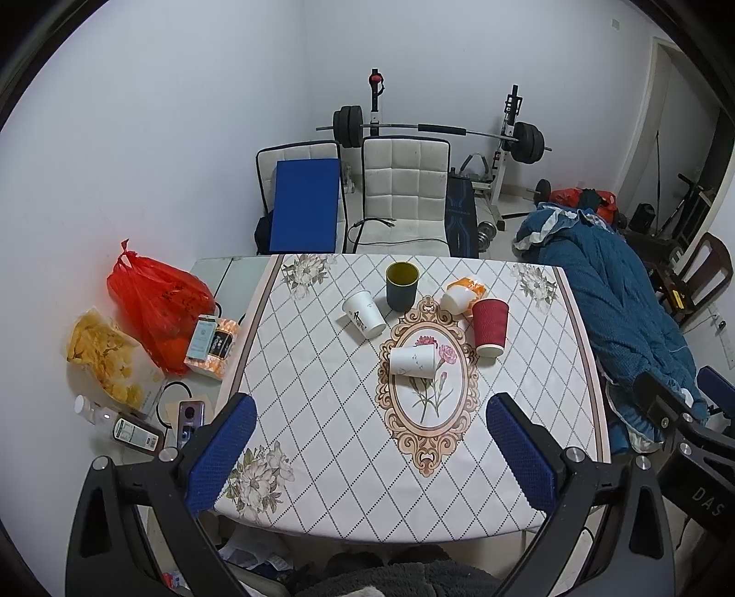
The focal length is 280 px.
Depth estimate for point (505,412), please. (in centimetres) 9.6 centimetres
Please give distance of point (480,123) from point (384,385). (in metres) 2.182 metres
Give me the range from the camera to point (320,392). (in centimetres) 54.9 centimetres
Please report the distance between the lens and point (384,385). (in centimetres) 55.2 centimetres
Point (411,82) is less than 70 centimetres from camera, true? no
